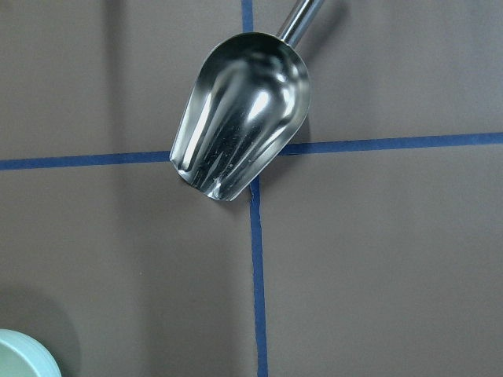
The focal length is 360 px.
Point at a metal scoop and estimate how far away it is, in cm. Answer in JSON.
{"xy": [247, 107], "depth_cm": 31.7}
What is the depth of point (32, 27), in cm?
35.6
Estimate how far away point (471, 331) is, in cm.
32.7
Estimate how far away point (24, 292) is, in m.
0.356
